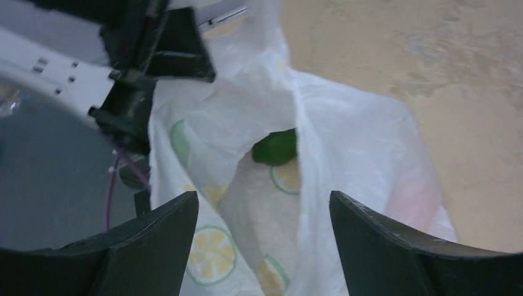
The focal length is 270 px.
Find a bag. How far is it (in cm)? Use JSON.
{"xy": [264, 251], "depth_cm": 34.5}
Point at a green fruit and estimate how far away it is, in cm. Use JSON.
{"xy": [275, 152], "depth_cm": 34.2}
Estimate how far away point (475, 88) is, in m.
0.362
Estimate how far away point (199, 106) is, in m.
0.286
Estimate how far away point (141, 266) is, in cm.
8.0
